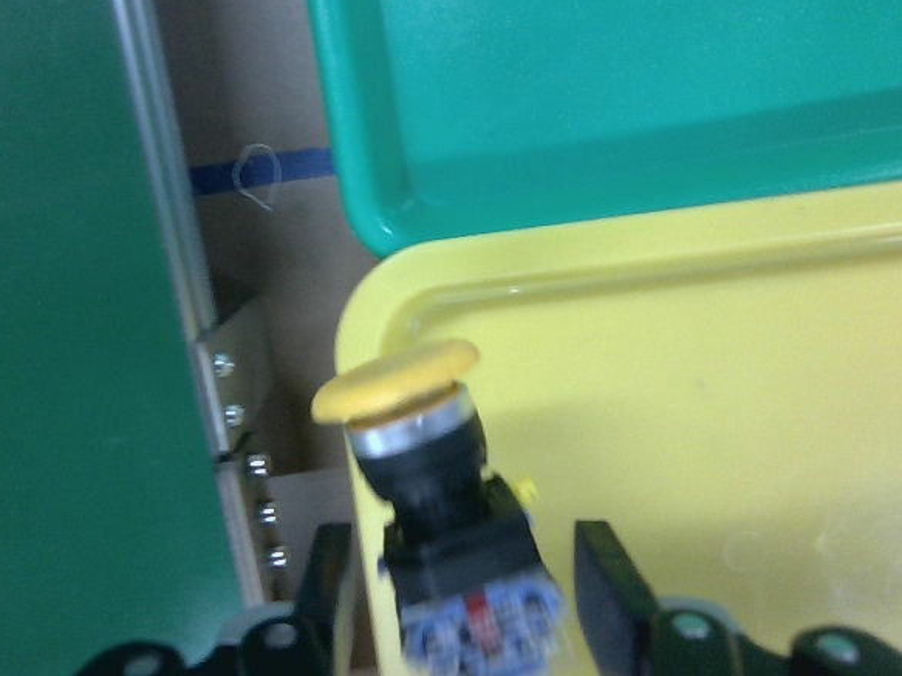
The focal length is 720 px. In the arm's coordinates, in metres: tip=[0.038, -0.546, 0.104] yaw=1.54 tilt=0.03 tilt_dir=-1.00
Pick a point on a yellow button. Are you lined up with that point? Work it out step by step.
Yellow button: at (392, 382)
Where the gripper would land: (463, 563)
Gap right in the image: about -0.014 m
Gap up in the image: about 0.043 m
Image right, in the arm's axes = (cos(yaw), sin(yaw)) = (cos(1.54), sin(1.54)) = (0.031, 1.000)
Image up, in the arm's axes = (-sin(yaw), cos(yaw)) = (-1.000, 0.031)
Move = gap right * image right + gap up * image up = -0.014 * (0.031, 1.000) + 0.043 * (-1.000, 0.031) = (-0.043, -0.013) m
New position = tip + move = (0.038, -0.546) + (-0.043, -0.013) = (-0.005, -0.559) m
Length of the move = sqrt((-0.043)^2 + (-0.013)^2) = 0.045 m
Lined up (within 0.02 m)? 0.045 >= 0.02, so no
